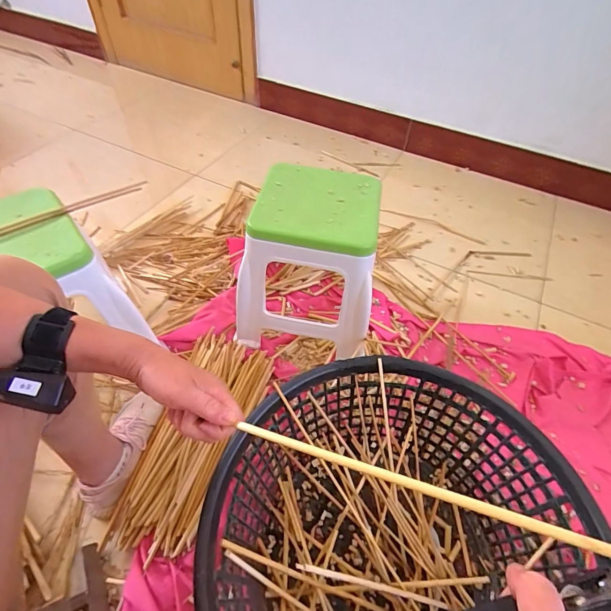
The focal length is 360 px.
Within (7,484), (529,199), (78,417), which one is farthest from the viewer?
(529,199)

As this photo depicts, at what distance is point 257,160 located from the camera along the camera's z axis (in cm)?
140.0

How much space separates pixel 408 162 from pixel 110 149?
3.861ft

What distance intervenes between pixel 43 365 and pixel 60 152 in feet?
4.71

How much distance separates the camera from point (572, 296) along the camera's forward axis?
1018 mm

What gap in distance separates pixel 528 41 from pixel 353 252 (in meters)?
0.78

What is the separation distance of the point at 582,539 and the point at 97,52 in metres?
2.80

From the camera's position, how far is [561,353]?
88.1cm

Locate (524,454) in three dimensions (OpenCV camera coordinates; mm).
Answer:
(328, 223, 546)

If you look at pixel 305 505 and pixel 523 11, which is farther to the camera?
pixel 523 11

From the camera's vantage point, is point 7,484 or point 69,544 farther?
point 69,544

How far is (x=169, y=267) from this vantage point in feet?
3.39

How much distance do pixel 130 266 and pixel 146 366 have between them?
0.78 m

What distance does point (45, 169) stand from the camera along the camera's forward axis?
1.39 meters

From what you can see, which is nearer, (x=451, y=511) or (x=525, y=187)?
(x=451, y=511)

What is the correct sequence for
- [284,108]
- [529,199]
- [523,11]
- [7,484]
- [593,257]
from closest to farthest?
[7,484] < [523,11] < [593,257] < [529,199] < [284,108]

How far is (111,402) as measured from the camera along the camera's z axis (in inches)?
30.82

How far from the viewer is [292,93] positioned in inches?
64.92

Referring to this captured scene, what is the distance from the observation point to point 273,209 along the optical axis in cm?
69.3

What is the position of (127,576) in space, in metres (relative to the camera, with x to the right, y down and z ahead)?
(-0.284, 0.433, 0.583)

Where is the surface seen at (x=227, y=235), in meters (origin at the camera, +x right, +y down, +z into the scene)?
(-0.238, -0.214, 1.120)

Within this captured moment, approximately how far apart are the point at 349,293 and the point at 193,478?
1.469ft

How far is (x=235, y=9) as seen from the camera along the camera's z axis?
1.59 metres
